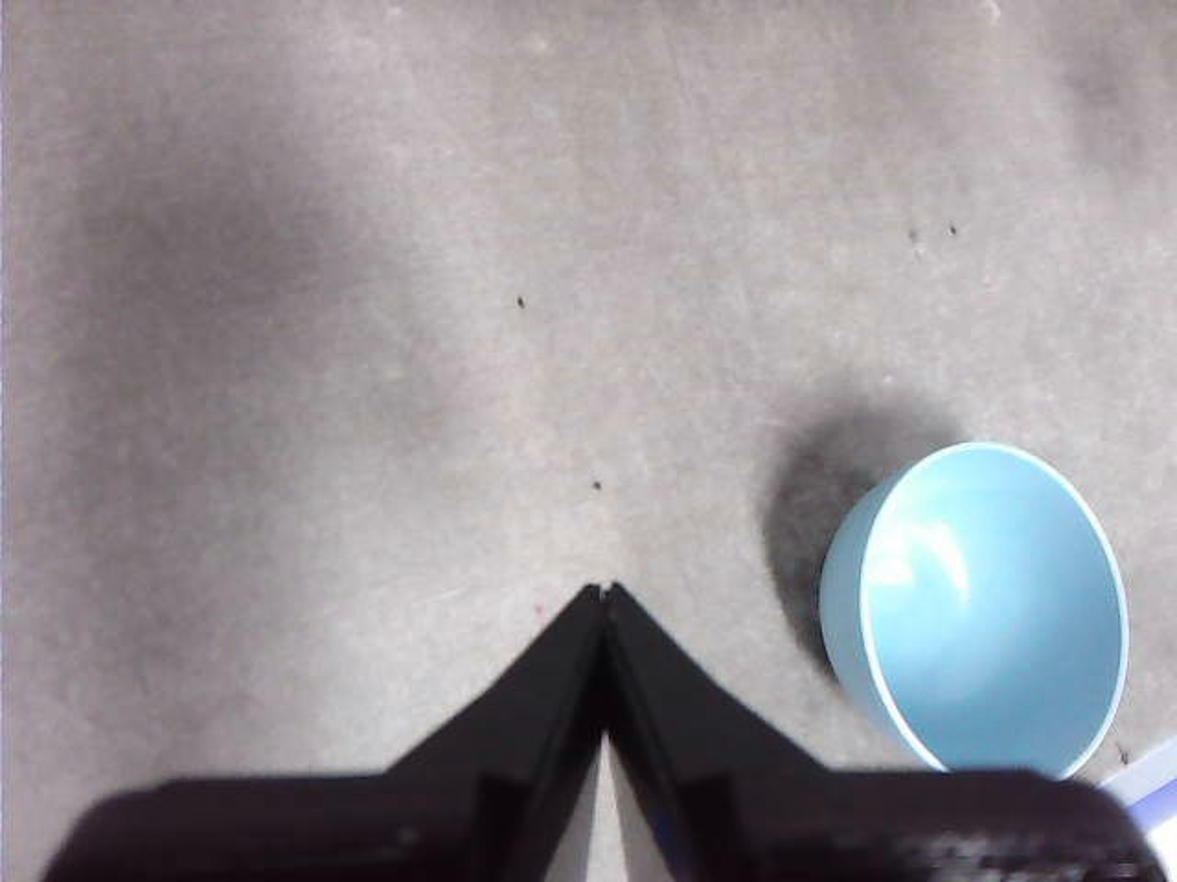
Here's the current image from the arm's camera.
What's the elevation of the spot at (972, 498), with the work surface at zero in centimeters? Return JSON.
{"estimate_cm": 2.6}
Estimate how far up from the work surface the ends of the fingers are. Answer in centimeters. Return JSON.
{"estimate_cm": 15.9}
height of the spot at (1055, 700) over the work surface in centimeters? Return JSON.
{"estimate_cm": 3.7}
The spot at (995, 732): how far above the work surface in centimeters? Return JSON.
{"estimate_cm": 2.6}
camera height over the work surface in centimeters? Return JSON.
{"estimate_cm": 28.6}
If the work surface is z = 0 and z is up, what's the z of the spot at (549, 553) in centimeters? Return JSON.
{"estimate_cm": 0.0}
